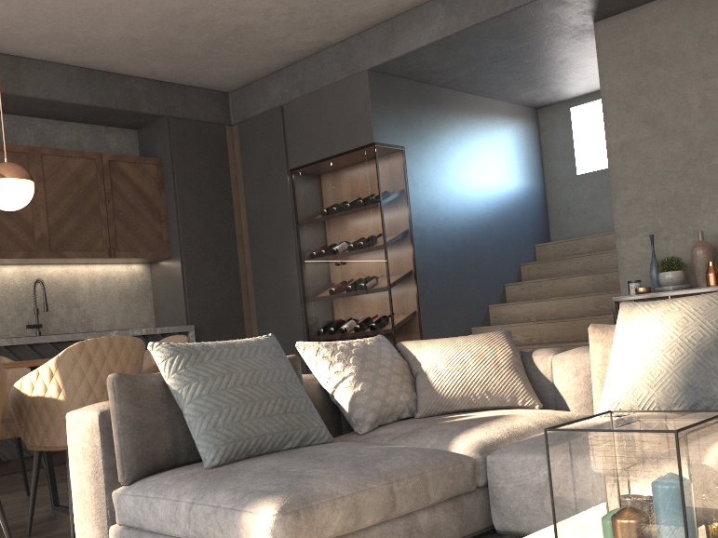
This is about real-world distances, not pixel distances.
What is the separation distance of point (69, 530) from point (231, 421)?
151 cm

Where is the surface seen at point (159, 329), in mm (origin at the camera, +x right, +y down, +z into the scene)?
(-1619, 489, 6656)

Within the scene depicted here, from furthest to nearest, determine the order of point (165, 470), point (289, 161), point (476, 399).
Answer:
point (289, 161)
point (476, 399)
point (165, 470)

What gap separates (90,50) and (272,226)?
2009mm

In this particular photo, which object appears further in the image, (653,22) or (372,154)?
(372,154)

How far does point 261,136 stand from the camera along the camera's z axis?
7300 mm

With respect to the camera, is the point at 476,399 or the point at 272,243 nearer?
the point at 476,399

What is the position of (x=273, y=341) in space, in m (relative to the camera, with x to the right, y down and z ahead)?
(-0.31, 0.26, 2.98)

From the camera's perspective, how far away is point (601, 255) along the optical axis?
7.05 m

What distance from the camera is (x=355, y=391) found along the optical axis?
3.18 m

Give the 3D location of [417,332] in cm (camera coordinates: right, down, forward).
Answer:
(46, 50, 647)

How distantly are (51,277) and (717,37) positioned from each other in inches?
204

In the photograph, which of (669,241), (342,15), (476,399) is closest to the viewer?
(476,399)

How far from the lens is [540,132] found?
8.14m

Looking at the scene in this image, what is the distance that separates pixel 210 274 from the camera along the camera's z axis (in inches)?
283

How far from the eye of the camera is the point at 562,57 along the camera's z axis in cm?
661

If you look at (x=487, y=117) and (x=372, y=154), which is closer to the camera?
(x=372, y=154)

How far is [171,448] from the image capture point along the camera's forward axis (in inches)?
104

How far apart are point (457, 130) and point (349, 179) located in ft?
3.90

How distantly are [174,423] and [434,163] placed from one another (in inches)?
182

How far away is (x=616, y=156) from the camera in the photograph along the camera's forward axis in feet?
19.0

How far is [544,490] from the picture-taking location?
95.0 inches

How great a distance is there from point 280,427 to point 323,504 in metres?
0.58
